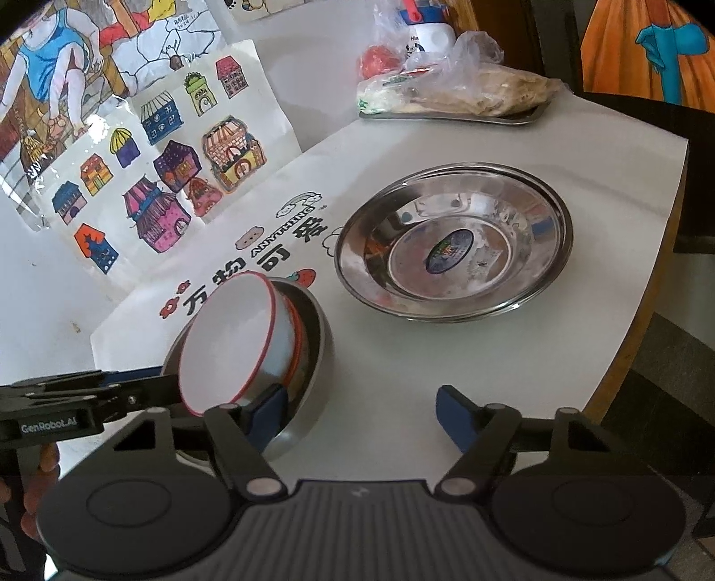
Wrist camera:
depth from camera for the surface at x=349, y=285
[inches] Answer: 8.1
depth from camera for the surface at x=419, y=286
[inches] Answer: 8.8
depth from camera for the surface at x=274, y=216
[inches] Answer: 15.0
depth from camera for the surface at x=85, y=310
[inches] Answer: 14.7
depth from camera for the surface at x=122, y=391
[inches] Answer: 6.2
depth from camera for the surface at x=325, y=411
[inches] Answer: 8.0
